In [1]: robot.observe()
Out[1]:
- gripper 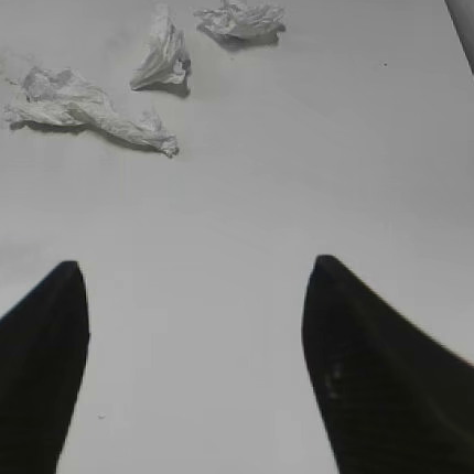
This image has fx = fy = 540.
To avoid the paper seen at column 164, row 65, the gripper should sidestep right.
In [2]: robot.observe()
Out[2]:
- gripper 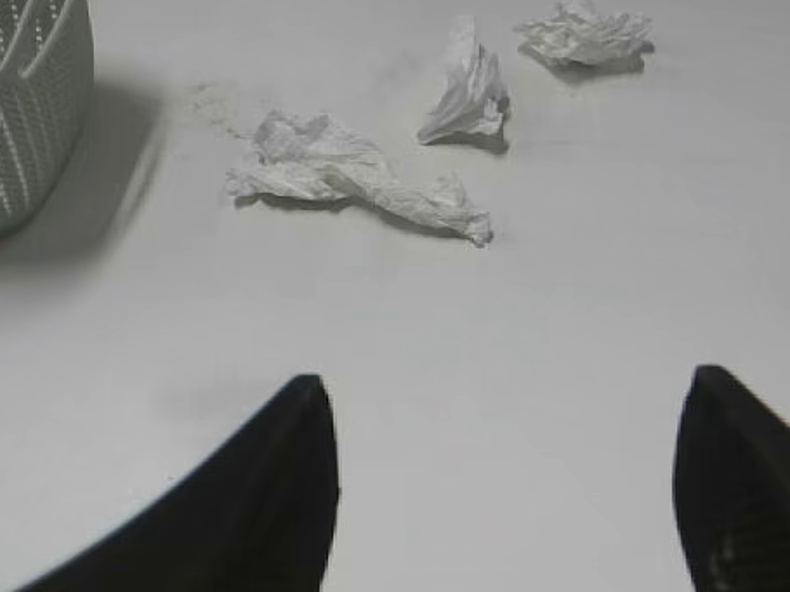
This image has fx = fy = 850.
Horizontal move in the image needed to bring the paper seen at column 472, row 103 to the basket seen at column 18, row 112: left.
